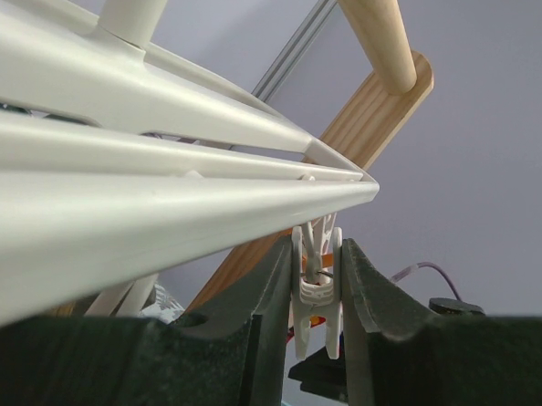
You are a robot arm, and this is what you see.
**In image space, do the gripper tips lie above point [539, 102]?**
no

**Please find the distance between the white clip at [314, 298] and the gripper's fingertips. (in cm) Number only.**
2.3

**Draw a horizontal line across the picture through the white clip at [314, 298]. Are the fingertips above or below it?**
above

